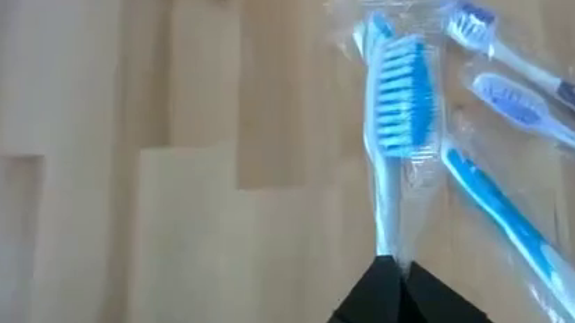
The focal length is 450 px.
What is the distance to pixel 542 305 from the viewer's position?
0.152 metres

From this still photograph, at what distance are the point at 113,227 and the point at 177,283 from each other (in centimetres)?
3.7

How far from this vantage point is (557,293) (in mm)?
152

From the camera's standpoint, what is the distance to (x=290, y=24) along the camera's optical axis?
0.683 feet

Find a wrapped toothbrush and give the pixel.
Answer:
(396, 98)

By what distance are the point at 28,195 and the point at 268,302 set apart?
114 mm

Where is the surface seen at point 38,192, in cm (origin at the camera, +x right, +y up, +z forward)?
(-10.5, -1.4, 20.8)

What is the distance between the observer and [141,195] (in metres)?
0.198

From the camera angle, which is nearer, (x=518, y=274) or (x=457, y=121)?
(x=518, y=274)

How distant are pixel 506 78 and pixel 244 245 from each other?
12.7 cm

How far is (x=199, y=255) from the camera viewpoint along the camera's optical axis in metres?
0.186

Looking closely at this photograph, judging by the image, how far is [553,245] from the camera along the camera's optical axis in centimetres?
15.7

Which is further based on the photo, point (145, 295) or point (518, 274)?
point (145, 295)

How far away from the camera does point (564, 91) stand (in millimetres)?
171

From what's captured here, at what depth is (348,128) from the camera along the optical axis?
18.8cm

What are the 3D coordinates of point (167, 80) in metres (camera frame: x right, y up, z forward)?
(-0.052, 0.035, 0.212)

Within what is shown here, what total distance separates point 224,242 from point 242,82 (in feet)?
0.229

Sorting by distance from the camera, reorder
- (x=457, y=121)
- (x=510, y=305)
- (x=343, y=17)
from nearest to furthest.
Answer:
(x=510, y=305) → (x=457, y=121) → (x=343, y=17)
